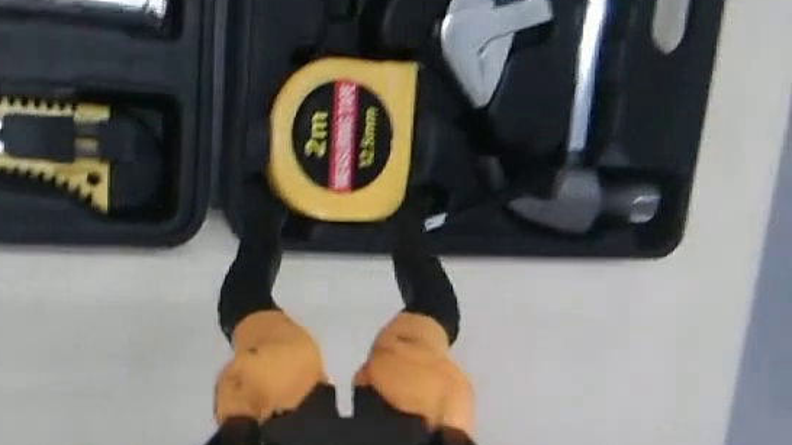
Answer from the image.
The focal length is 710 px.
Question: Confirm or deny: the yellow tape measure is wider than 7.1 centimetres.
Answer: no

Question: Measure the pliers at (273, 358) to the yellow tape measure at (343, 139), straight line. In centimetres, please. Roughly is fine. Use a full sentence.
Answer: The distance from the pliers to the yellow tape measure is 16 centimetres.

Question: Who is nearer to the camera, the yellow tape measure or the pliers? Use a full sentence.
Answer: Of the yellow tape measure and the pliers, the one in front from the camera's view is the pliers.

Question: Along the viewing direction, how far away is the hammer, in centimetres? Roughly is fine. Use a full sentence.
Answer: The scene depth at the hammer is 31 centimetres.

